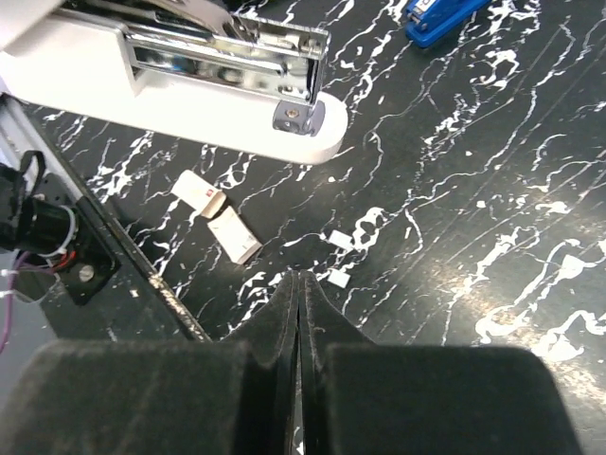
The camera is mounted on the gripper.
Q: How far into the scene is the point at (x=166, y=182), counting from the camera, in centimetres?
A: about 43.5 cm
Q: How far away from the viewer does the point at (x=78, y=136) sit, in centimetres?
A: about 51.1 cm
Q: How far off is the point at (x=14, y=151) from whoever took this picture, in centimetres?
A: about 55.0 cm
